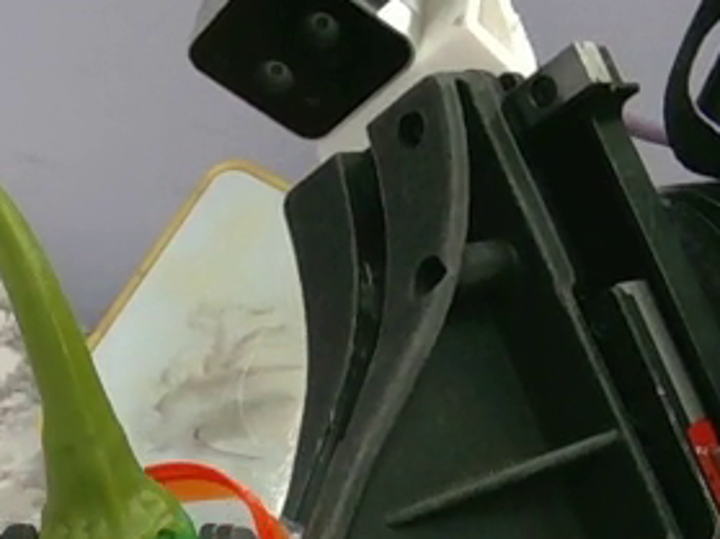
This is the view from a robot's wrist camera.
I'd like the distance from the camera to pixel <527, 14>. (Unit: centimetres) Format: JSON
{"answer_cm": 70.6}

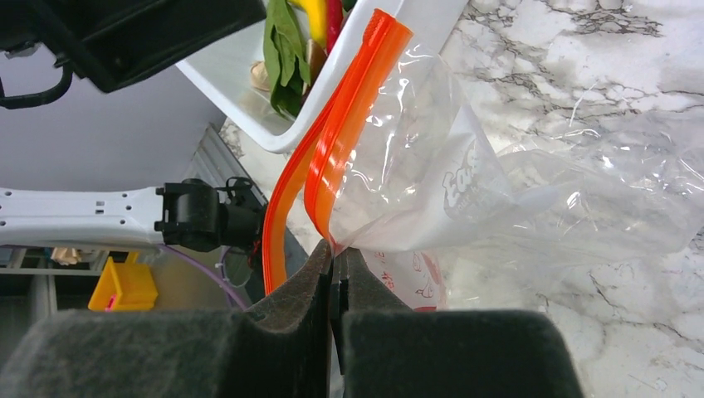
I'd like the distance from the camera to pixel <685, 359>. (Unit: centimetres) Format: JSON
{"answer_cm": 23.7}

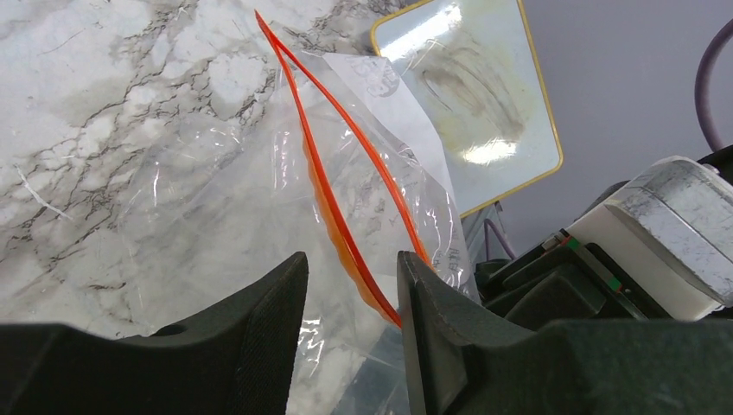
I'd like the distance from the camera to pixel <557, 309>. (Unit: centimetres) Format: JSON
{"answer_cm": 16.0}

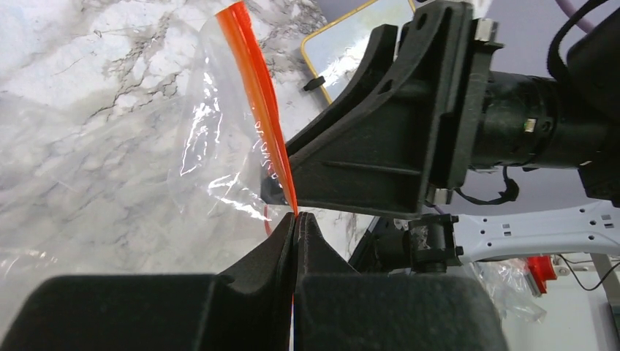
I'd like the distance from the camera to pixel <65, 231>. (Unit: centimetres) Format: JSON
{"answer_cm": 25.8}

